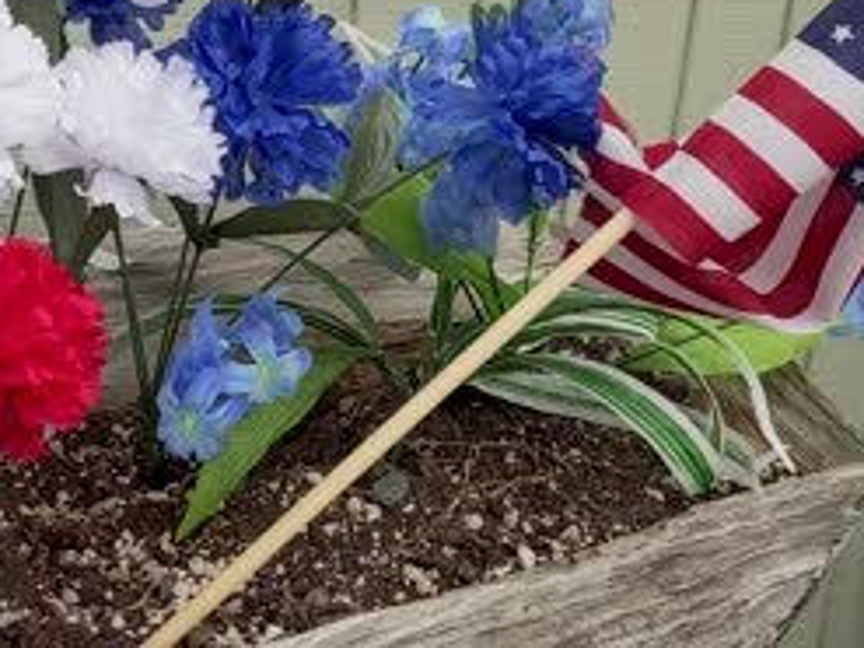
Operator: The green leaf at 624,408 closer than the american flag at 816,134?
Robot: No
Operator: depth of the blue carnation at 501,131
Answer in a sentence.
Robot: The blue carnation at 501,131 is at a depth of 86.6 centimeters.
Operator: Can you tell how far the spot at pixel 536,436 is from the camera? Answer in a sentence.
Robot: Relative to the camera, the spot at pixel 536,436 sits at a depth of 104.0 centimeters.
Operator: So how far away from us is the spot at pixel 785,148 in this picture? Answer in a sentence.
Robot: In this image, the depth of the spot at pixel 785,148 is roughly 87.8 centimeters.
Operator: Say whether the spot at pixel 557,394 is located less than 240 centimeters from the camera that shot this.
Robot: Yes
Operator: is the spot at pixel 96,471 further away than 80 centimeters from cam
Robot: Yes
